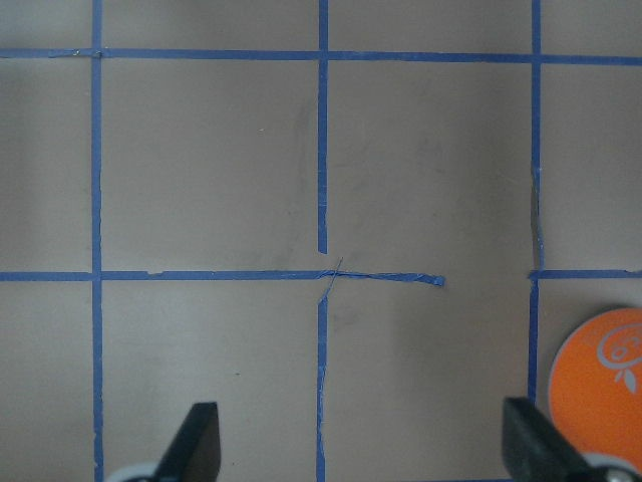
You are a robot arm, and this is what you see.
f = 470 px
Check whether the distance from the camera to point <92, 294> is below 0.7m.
yep

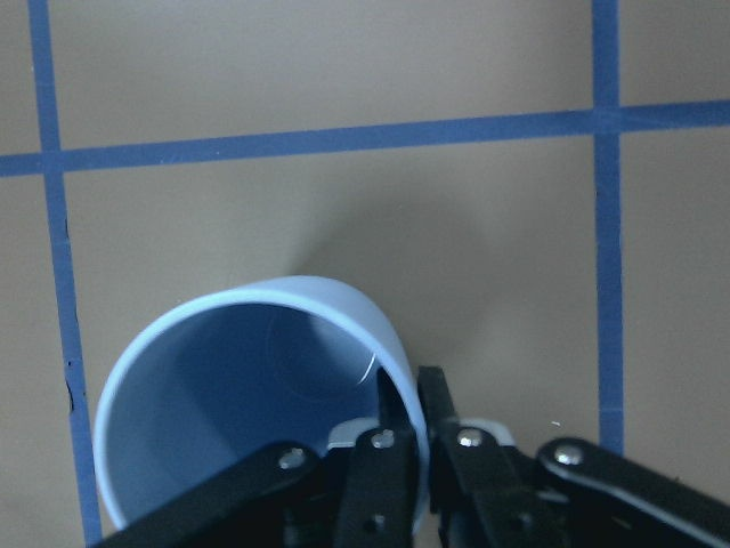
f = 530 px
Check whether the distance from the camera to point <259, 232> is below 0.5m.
yep

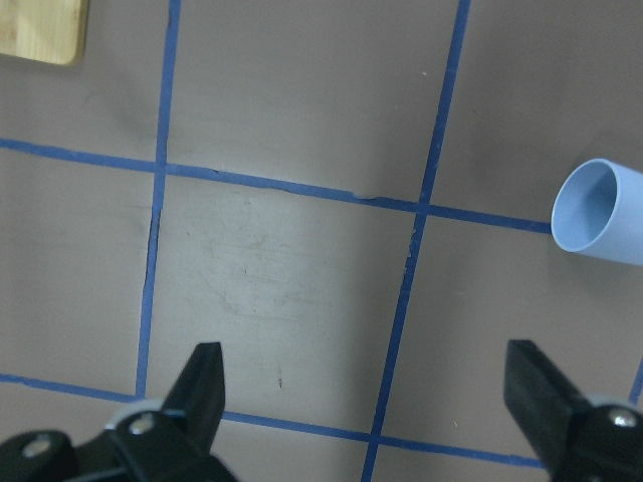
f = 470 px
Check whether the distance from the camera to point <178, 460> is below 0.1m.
yep

